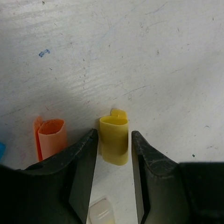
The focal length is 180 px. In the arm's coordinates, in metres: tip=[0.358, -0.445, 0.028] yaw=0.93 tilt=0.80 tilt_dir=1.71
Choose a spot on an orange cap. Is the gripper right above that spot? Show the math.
Orange cap: pixel (51, 138)
Spot straight below the gripper: (113, 134)
Gap right in the image ≈ -0.051 m
Gap up in the image ≈ 0.016 m (measured parallel to the ground, though from here the point appears below the landing spot)
Image right, in the arm's axes = (cos(yaw), sin(yaw)) = (cos(0.93), sin(0.93)) = (0.598, 0.802)
Image up, in the arm's axes = (-sin(yaw), cos(yaw)) = (-0.802, 0.598)
Move = gap right × image right + gap up × image up = -0.051 × (0.598, 0.802) + 0.016 × (-0.802, 0.598) = (-0.043, -0.031) m
Goal = tip + move = (0.358, -0.445) + (-0.043, -0.031) = (0.315, -0.476) m
Distance to move = √((-0.043)² + (-0.031)²) = 0.053 m
Lined up (within 0.02 m)? 0.053 ≥ 0.02, so no
